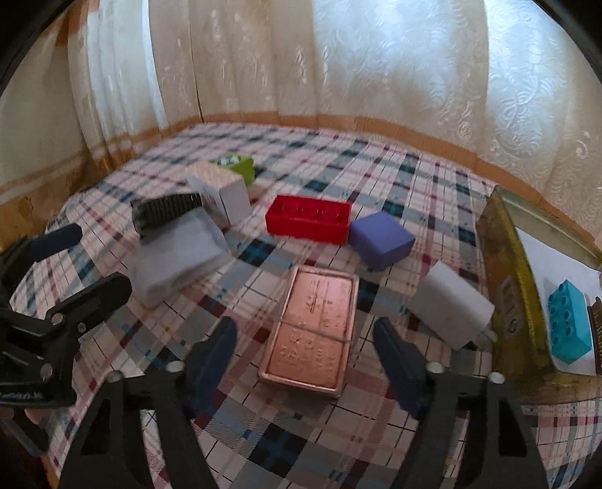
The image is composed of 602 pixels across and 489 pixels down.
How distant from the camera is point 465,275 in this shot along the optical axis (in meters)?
0.158

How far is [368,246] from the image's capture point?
0.521 ft

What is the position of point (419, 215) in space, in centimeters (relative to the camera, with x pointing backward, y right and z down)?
(-20.9, 11.6, -4.4)

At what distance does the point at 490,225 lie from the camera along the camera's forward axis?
166mm

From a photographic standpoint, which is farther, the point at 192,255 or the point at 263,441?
the point at 192,255

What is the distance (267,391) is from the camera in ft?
0.354

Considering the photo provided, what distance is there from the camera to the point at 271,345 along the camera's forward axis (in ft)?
0.363

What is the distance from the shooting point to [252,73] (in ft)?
1.088

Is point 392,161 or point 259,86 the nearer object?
point 392,161

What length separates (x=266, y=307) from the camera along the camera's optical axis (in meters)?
0.145

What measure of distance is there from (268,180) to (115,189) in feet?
0.915

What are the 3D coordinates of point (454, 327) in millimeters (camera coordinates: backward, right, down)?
(-109, 87, 39)

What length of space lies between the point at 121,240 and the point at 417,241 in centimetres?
29.7

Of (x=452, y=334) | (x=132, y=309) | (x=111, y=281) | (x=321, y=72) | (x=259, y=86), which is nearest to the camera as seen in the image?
(x=111, y=281)

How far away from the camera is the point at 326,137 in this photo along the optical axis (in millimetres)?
346

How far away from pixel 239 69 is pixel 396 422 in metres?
0.548

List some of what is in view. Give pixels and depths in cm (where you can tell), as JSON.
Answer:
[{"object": "green box", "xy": [241, 166], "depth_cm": 22.6}, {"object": "purple box", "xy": [380, 241], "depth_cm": 15.6}, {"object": "copper tin", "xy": [314, 331], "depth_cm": 11.6}, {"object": "white carton", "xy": [222, 196], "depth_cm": 17.4}, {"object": "red block", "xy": [309, 220], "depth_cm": 16.9}, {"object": "teal brick", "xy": [566, 324]}]

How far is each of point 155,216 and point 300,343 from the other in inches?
5.54
